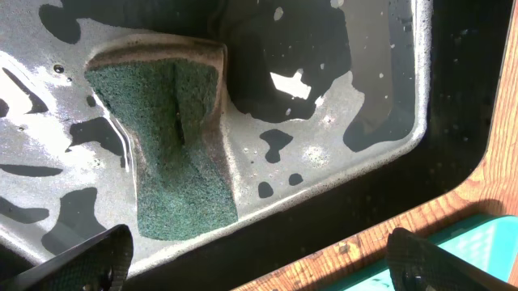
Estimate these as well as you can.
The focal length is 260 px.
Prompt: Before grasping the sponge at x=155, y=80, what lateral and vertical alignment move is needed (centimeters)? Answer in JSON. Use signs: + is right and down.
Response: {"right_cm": -3.7, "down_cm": -5.2}

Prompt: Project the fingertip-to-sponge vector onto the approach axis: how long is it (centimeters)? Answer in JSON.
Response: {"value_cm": 2.5}

